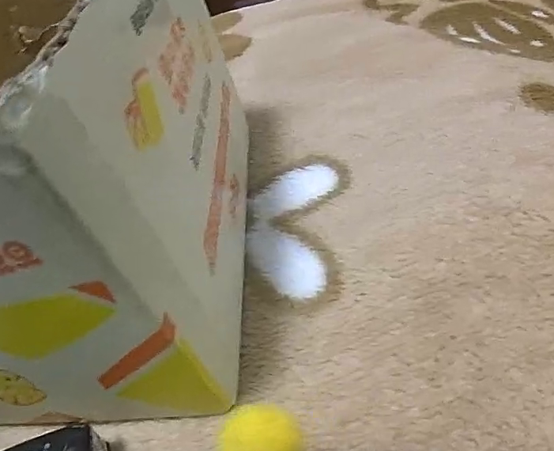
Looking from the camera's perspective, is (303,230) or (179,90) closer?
(179,90)

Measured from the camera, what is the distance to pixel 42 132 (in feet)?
0.220

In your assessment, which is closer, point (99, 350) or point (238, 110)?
point (99, 350)

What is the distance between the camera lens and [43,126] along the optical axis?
6.7 cm

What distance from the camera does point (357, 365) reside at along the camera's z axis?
5.44 inches

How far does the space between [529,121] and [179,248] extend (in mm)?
167

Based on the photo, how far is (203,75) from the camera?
157 mm

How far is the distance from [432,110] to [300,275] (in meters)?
0.105

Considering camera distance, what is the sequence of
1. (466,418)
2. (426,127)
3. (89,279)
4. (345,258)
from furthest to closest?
(426,127)
(345,258)
(466,418)
(89,279)

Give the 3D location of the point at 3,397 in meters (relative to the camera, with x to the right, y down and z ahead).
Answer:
(-0.085, 0.050, 0.128)

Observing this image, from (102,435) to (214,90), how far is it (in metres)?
0.124

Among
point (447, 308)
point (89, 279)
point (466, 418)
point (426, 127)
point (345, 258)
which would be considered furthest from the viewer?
point (426, 127)

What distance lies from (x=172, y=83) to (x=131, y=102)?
30mm

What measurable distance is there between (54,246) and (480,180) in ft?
0.498

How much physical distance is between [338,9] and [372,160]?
16.9 cm

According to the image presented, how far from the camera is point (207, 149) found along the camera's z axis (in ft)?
0.484

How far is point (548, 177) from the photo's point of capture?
168mm

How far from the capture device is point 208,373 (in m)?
0.120

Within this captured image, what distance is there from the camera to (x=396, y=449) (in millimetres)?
119

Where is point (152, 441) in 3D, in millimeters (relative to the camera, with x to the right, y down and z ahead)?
(-38, 65, 134)

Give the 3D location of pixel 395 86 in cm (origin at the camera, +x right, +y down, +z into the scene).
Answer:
(5.8, -7.0, 23.0)

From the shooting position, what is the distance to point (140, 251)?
92 mm

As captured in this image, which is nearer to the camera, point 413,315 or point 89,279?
point 89,279
